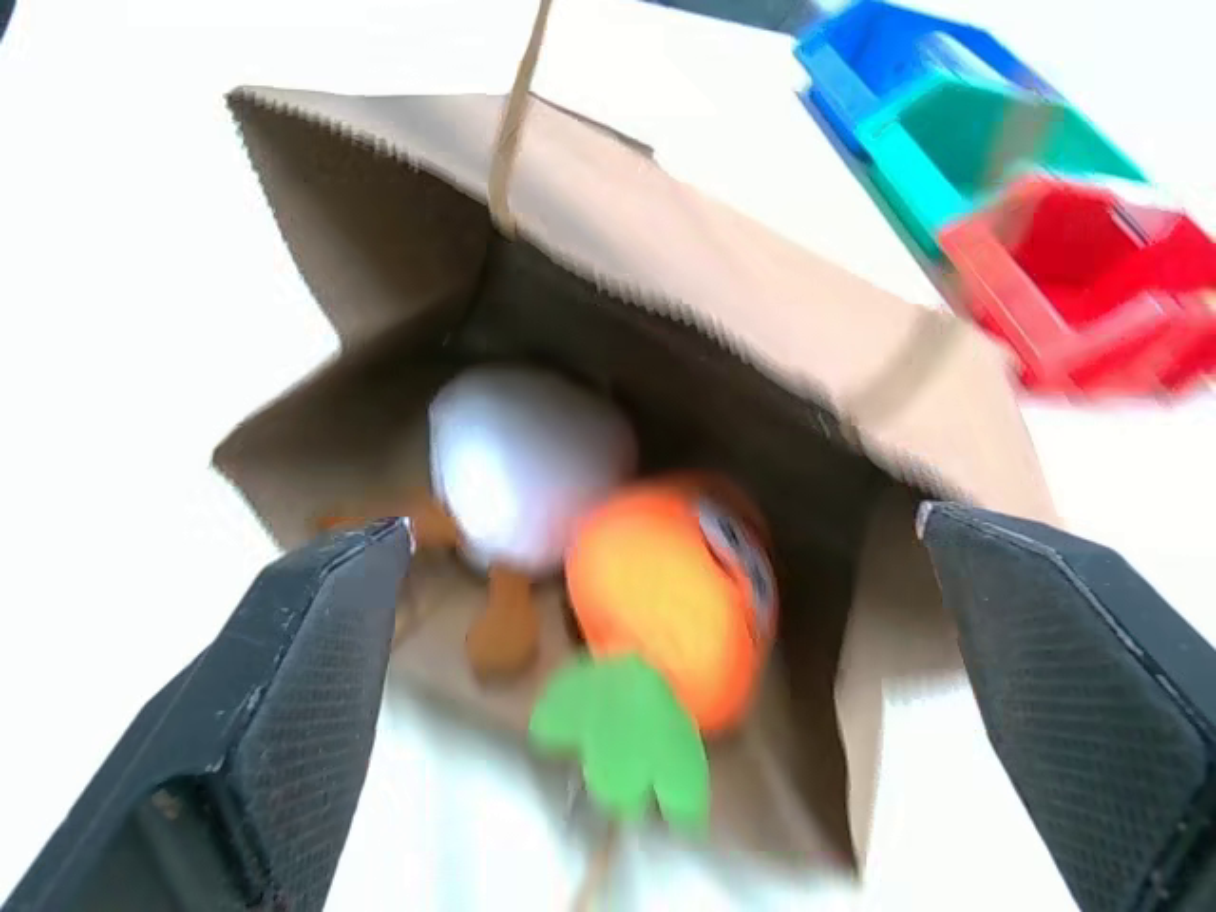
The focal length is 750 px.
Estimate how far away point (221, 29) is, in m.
0.41
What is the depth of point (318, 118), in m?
0.14
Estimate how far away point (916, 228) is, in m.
0.46
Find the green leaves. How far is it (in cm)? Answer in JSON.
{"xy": [620, 734], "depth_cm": 17.0}
